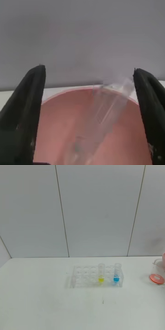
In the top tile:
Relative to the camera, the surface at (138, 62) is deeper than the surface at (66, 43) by 4.1 cm.
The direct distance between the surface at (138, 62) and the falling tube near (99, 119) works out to 10.8 cm.
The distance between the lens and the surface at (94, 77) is 29.4 cm.
